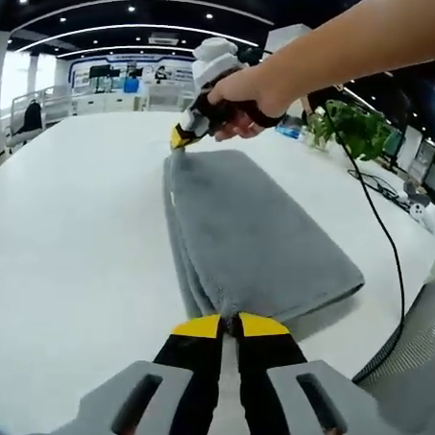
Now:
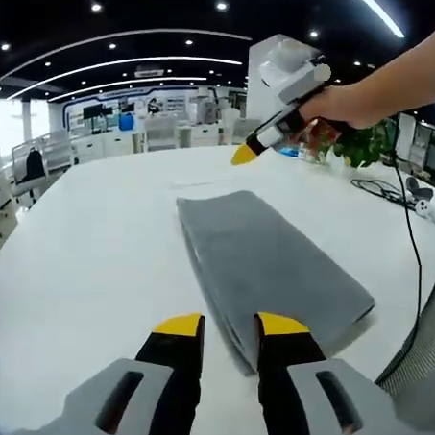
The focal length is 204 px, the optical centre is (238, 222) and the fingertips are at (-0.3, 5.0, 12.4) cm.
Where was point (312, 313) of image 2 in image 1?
[293, 285]
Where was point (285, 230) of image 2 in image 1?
[275, 194]
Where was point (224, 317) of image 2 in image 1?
[189, 268]
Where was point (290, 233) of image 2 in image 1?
[280, 198]
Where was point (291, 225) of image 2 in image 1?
[282, 190]
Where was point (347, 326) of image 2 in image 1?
[332, 300]
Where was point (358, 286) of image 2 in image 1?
[347, 260]
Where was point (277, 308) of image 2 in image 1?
[255, 278]
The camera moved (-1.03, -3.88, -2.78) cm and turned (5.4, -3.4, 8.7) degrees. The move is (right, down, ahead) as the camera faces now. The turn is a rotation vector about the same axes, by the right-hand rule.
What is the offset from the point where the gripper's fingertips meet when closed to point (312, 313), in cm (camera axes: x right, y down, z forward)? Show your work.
Same point in image 1: (293, 285)
Lens distortion: too large to triangulate
Estimated depth ≈ 19.2 cm
Right of the camera ≈ 7.8 cm
Down from the camera ≈ 9.7 cm
Offset = (right, down, depth) − fingertips = (7.8, 9.7, 19.2) − (-0.3, 5.0, 12.4) = (8.1, 4.7, 6.8) cm
Is that point where the fingertips would close? no
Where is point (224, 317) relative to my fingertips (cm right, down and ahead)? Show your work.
Same point in image 1: (189, 268)
Lens distortion: too large to triangulate
Estimated depth ≈ 19.8 cm
Right of the camera ≈ -1.5 cm
Down from the camera ≈ 10.0 cm
Offset = (right, down, depth) − fingertips = (-1.5, 10.0, 19.8) − (-0.3, 5.0, 12.4) = (-1.2, 5.0, 7.4) cm
Is that point where the fingertips would close? no
